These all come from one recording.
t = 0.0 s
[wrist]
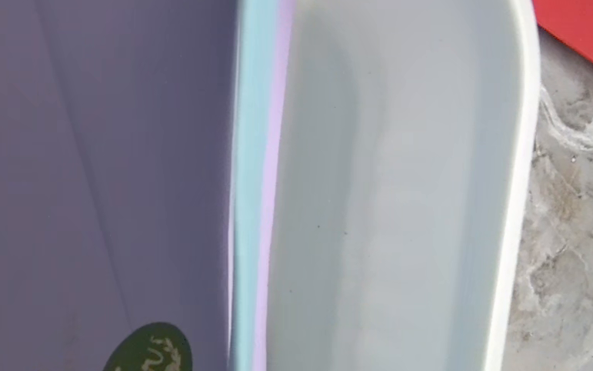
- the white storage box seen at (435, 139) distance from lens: 147 mm.
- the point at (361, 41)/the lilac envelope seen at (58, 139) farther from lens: The point at (361, 41).
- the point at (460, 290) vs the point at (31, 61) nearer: The point at (31, 61).
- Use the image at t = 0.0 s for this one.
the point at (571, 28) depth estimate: 202 mm.
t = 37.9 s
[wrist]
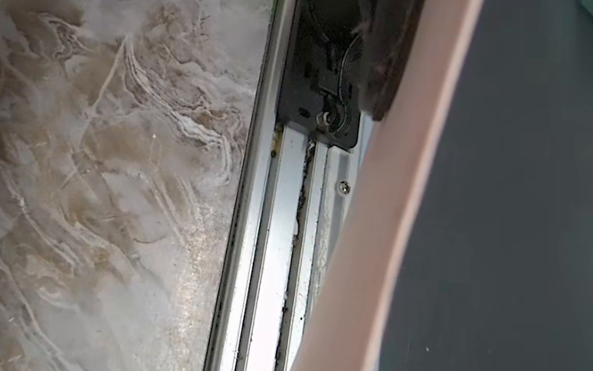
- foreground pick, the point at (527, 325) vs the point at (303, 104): The point at (303, 104).
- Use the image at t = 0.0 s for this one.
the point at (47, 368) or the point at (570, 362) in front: The point at (47, 368).
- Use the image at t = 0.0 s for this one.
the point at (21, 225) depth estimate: 97 mm.
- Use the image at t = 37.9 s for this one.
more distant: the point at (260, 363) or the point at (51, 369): The point at (260, 363).
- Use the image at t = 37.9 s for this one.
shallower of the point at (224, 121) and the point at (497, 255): The point at (224, 121).
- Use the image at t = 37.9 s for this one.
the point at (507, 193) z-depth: 522 mm.
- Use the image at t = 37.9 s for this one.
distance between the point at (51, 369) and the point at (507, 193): 430 mm.
